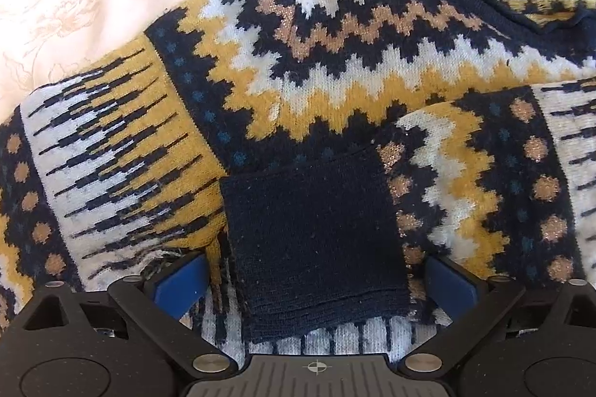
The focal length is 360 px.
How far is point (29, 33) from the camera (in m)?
0.20
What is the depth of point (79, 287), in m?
0.13
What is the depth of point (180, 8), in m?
0.17
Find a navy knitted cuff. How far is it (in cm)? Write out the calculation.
Location: (316, 239)
Edges: (233, 262), (396, 230)
Size in the image = sqrt((396 - 233)^2 + (262 - 230)^2) = 166 px
True size: about 6.5 cm
Distance from the camera = focal length * true size / size in the image = 360 * 6.5 / 166 = 14.1 cm
